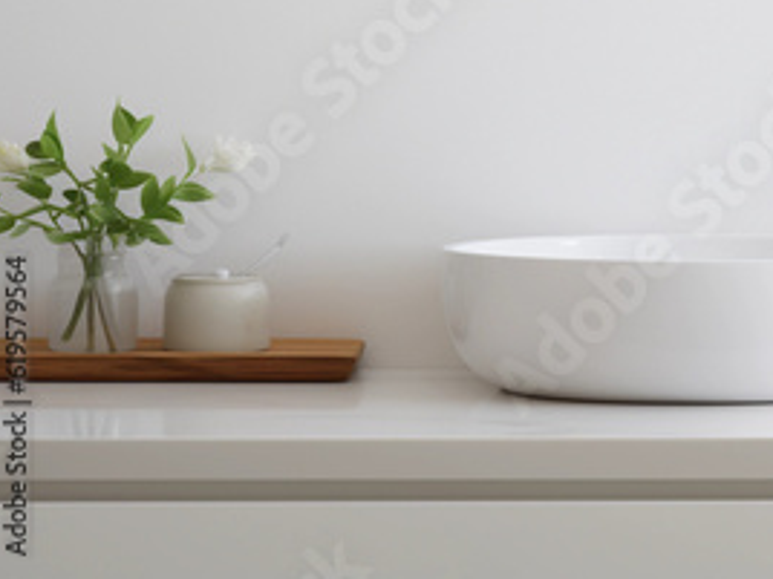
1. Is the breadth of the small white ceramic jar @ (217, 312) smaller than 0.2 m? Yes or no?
yes
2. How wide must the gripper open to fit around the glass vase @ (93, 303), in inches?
about 2.6 in
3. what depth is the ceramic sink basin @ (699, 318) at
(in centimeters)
about 192.4 cm
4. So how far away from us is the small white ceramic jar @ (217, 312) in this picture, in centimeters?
about 210.2 cm
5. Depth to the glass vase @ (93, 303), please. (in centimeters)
about 210.3 cm
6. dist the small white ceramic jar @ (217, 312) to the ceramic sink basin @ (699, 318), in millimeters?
about 420 mm
